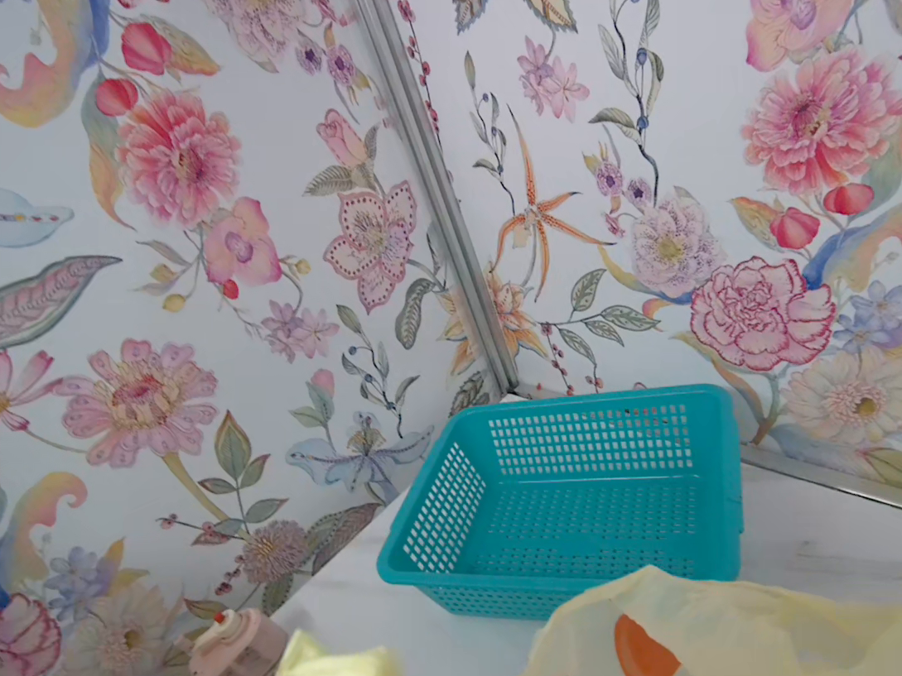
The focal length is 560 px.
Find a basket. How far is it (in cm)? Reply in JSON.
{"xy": [561, 494], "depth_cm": 72.0}
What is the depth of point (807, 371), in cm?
60.6
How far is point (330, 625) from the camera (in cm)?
67.5
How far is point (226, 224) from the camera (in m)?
0.662
